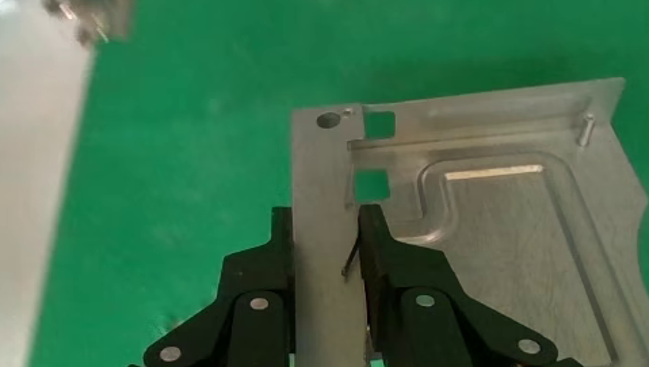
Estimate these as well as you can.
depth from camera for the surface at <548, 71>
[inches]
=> ~9.9 in.
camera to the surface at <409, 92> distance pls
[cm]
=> ~26.7 cm.
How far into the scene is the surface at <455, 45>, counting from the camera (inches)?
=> ~10.7 in.
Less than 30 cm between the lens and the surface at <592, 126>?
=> Yes.
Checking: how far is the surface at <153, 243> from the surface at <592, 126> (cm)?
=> ~18.8 cm.
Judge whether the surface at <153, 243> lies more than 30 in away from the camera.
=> No.
